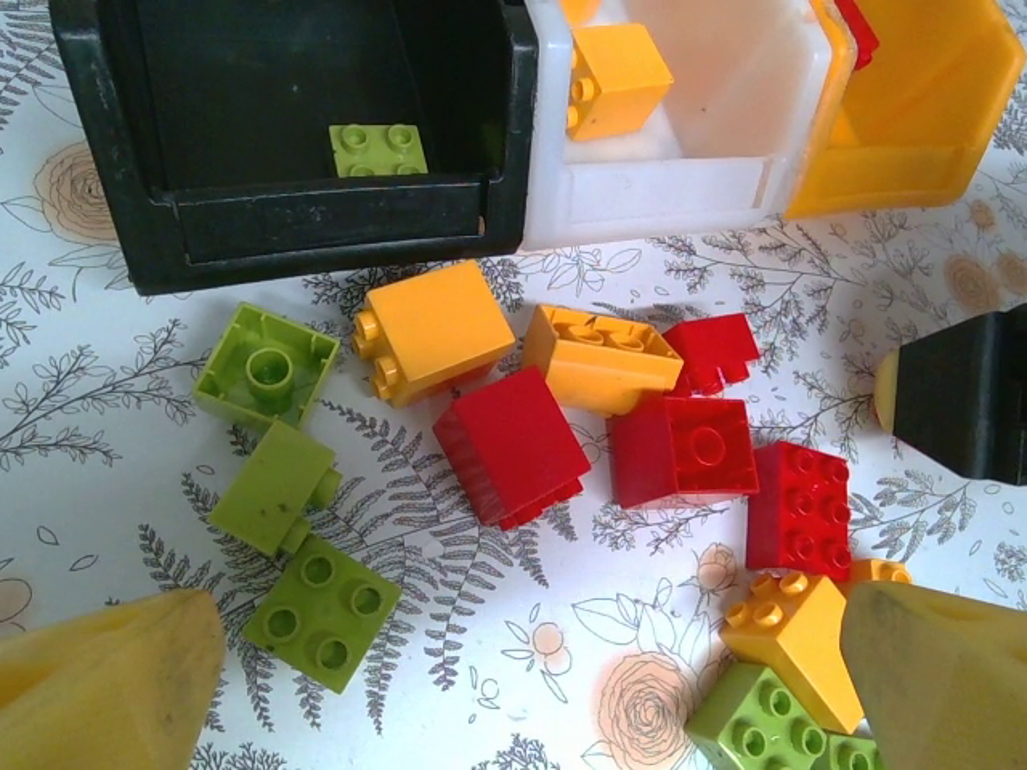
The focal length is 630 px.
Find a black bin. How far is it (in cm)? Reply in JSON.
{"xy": [323, 225], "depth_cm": 18.6}
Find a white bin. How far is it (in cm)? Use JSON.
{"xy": [642, 190], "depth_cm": 22.9}
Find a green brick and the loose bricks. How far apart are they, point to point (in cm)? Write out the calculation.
Green brick: pixel (379, 149), depth ≈ 22.1 cm
Loose bricks: pixel (514, 441), depth ≈ 19.2 cm
Offset in the image plane ≈ 11.2 cm
Depth offset = 22.1 - 19.2 = 2.9 cm
Straight-line distance = √(offset in the image plane² + depth offset²) = √(11.2² + 2.9²) = 11.6 cm
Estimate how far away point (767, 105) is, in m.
0.251
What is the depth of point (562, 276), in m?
0.255
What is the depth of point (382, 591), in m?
0.178
